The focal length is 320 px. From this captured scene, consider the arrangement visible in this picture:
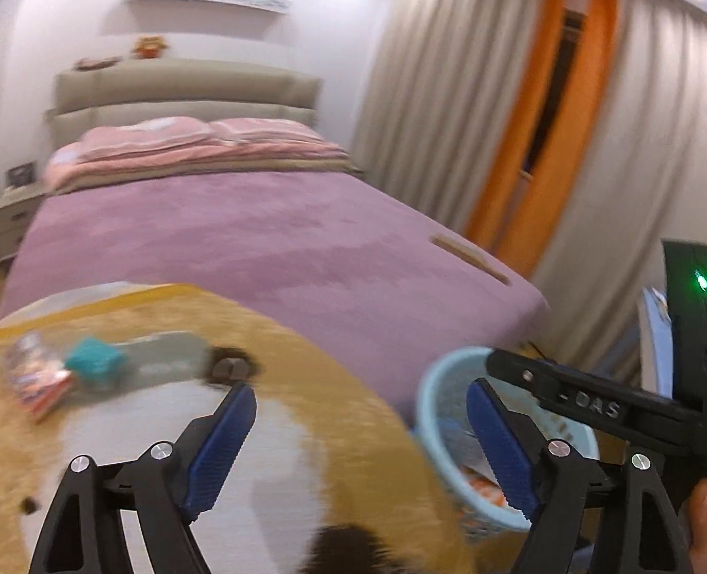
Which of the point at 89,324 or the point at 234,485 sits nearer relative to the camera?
the point at 234,485

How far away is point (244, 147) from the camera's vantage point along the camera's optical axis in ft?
4.733

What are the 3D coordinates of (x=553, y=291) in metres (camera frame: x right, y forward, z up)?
(1.140, 1.560, -0.016)

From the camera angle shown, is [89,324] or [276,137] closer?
[89,324]

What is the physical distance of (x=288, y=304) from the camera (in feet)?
2.206

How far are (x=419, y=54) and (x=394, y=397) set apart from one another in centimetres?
236.8

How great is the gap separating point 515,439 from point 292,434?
0.188 m

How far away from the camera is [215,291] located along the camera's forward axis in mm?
644

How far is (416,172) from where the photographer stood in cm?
213.6

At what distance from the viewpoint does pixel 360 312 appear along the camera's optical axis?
2.332 feet

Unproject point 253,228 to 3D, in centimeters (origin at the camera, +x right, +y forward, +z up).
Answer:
(-31.2, 94.6, 18.6)

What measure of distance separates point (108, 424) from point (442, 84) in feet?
7.652

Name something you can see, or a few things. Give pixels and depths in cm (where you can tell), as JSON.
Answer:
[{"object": "nightstand", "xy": [14, 214]}, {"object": "bed", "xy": [269, 250], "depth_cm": 85.5}, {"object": "beige padded headboard", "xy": [182, 90], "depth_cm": 145.8}, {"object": "cushion", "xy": [120, 425], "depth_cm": 18.0}]

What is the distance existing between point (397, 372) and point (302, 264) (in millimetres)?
398

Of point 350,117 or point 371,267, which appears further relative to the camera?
point 350,117

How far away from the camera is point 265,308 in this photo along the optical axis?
64.1cm

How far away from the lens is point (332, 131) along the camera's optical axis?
2494mm

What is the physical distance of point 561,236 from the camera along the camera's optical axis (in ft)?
4.808
